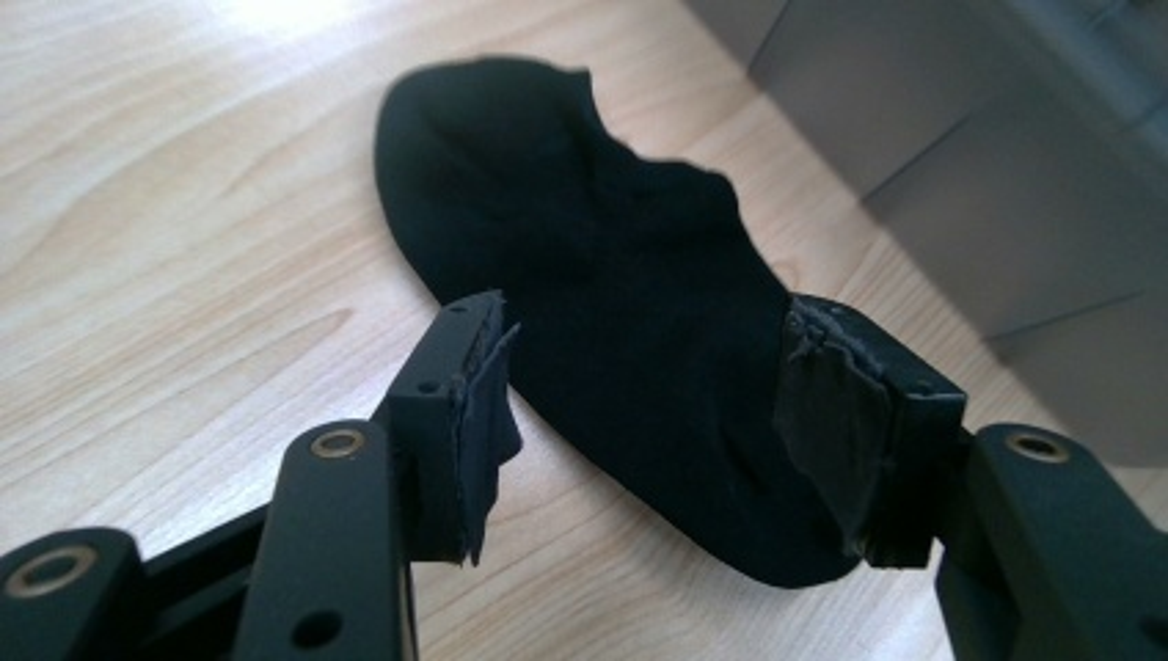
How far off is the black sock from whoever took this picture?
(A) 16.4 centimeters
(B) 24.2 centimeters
A
